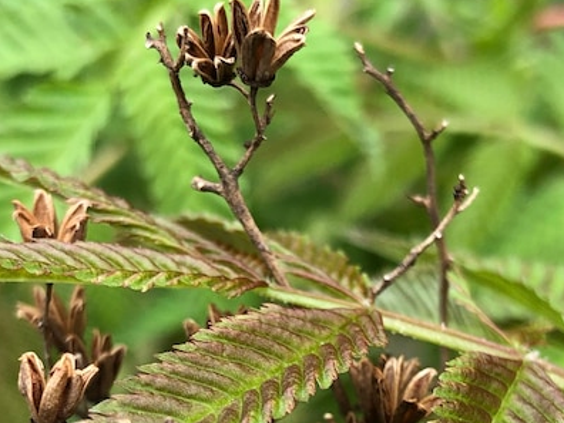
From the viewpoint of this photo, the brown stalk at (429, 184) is 13.4 centimetres away.
